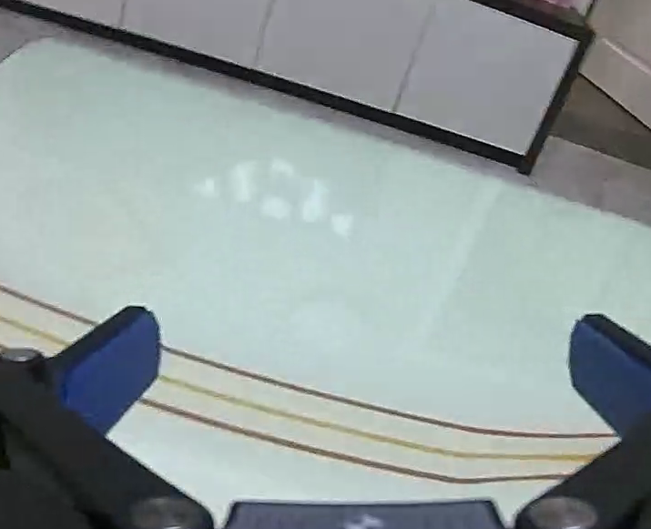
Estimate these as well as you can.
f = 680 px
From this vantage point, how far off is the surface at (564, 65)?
About 162.8 cm.
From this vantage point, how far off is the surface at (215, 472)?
About 31.5 cm.
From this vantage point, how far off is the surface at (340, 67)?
About 170.9 cm.
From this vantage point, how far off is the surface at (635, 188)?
About 202.0 cm.
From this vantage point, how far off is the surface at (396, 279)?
About 48.1 cm.
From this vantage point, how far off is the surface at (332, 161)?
About 58.4 cm.
